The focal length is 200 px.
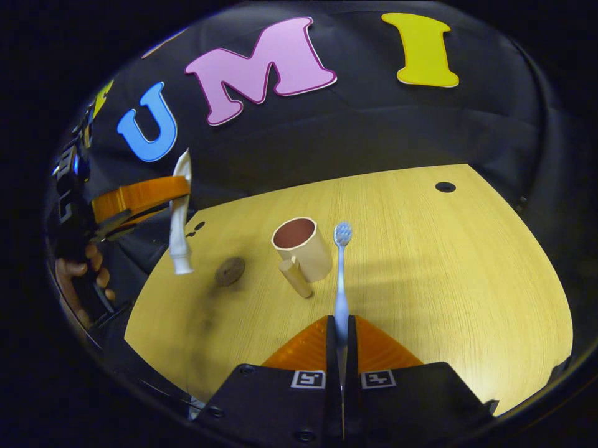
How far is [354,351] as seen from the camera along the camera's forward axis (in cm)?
8.4

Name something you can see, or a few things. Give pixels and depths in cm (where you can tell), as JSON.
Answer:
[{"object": "round cork coaster", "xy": [230, 271], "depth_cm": 45.2}, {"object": "desktop", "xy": [437, 279], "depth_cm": 24.3}, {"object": "blue toothbrush", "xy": [341, 274]}, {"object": "beige cup", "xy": [301, 245], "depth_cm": 28.4}]

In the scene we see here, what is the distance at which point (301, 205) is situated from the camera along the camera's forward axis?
576 mm

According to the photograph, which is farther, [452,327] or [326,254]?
[326,254]

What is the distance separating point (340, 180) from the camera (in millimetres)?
622

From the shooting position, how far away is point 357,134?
1.546ft

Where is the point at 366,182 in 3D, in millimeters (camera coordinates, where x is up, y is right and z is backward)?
(140, 194, -555)

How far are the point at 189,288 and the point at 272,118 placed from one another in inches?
21.75

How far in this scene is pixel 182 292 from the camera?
0.467 meters

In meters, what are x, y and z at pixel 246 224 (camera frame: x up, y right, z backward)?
(0.000, -0.162, -0.608)

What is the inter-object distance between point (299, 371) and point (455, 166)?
684 mm

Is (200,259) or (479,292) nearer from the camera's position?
(479,292)

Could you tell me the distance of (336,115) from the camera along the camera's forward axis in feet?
1.430

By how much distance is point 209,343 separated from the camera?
0.301 m

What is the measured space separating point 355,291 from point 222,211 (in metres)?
0.655

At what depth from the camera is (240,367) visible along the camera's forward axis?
0.066 meters

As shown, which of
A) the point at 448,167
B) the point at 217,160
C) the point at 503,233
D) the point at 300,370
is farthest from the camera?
the point at 217,160

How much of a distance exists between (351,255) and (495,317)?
283 millimetres
